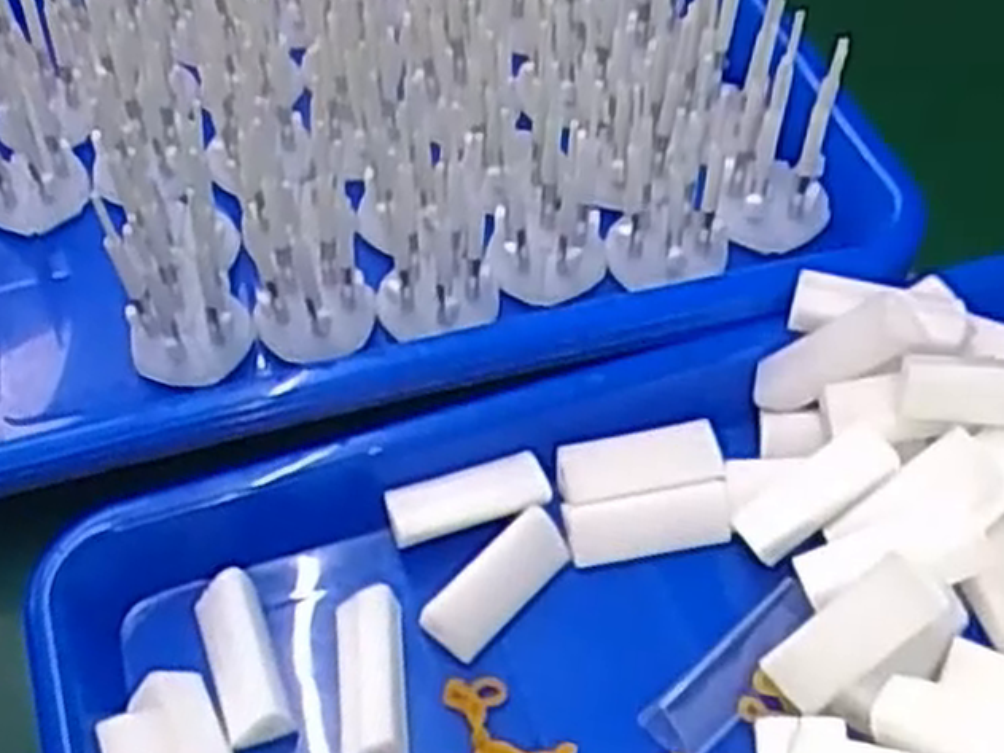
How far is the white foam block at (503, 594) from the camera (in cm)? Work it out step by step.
Endpoints: (436, 643), (556, 524)
Actual span ≈ 4.8 cm
Apparent span = sqrt((556 - 436)^2 + (643 - 524)^2) = 169 px
Focal length ≈ 1240 px
Distance = focal length * actual span / apparent span = 1240 * 4.8 / 169 = 35.2 cm
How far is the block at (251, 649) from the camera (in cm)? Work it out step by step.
Endpoints: (217, 574), (269, 743)
Actual span ≈ 4.8 cm
Apparent span = sqrt((269 - 217)^2 + (743 - 574)^2) = 177 px
Distance = focal length * actual span / apparent span = 1240 * 4.8 / 177 = 33.6 cm
